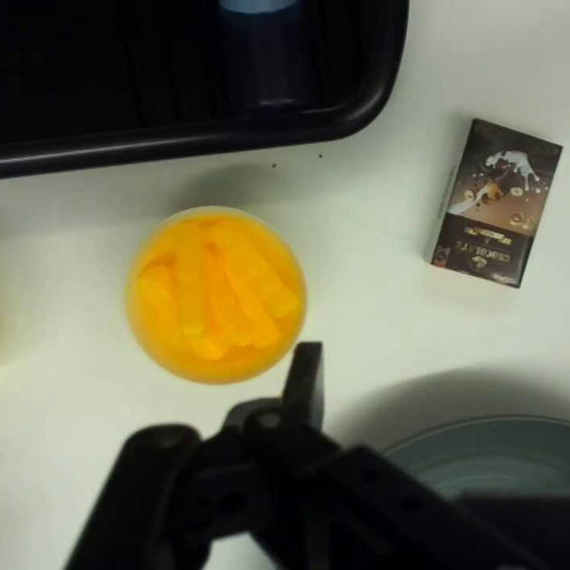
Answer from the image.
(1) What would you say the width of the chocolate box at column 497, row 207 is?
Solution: Approximately 4.9 cm.
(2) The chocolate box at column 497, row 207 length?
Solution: Roughly 7.5 cm.
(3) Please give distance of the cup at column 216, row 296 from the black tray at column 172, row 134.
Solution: It comes to 7.3 cm.
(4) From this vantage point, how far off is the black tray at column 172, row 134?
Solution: Roughly 25.2 cm from the viewpoint.
